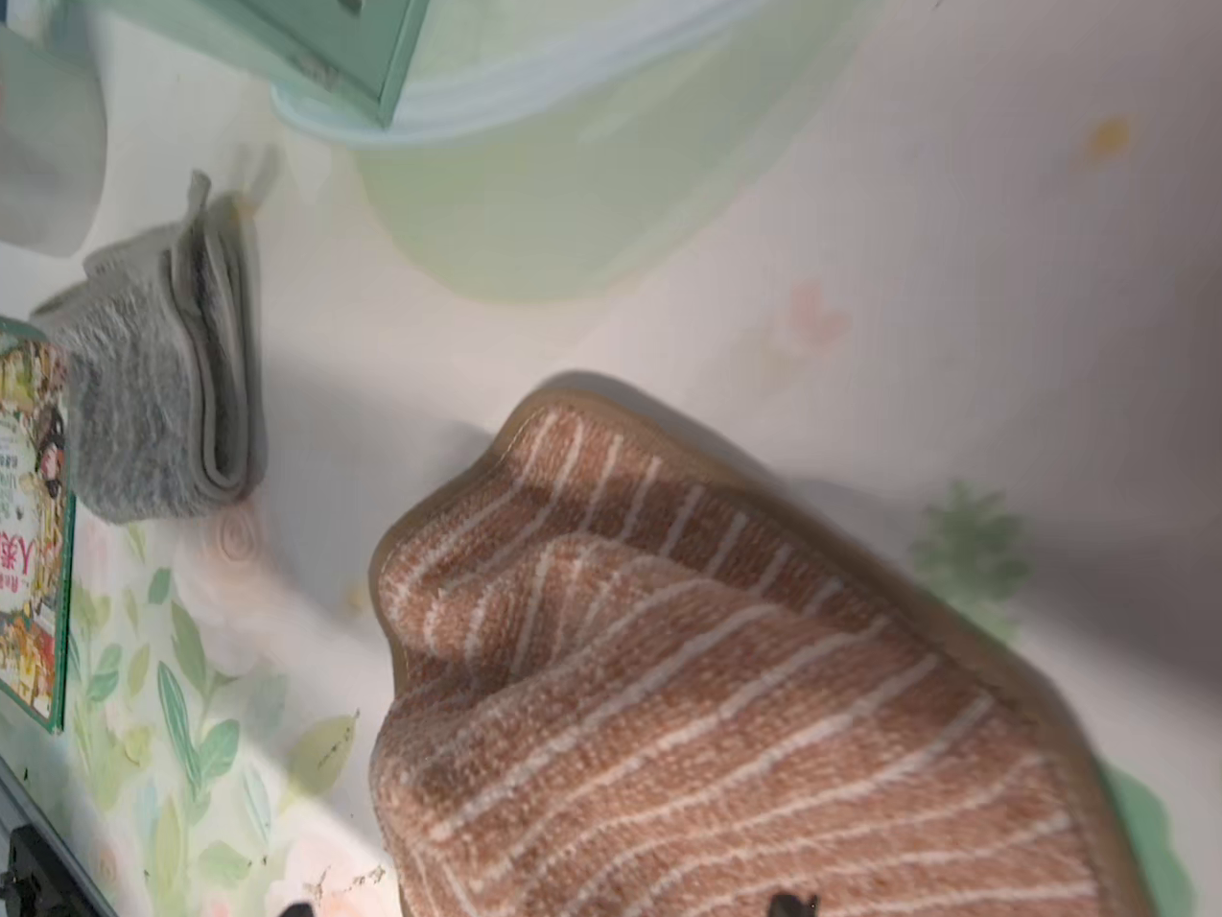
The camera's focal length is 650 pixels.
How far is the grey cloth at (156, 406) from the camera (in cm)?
28.7
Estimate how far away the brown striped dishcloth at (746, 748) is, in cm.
14.2
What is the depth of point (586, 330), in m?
0.19
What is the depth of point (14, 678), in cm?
43.6
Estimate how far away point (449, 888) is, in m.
0.15
